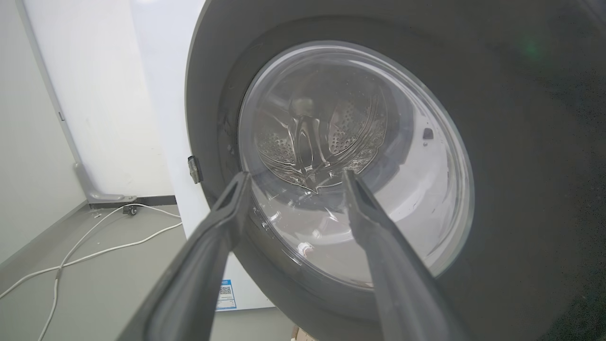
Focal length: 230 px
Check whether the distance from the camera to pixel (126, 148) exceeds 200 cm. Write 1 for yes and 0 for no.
0
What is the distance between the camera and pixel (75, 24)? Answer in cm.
79.9 cm
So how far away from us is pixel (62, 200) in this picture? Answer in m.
0.916 m
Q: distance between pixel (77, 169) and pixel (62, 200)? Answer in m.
0.145 m
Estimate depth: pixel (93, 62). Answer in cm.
85.6 cm
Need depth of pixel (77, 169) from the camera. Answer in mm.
994 mm
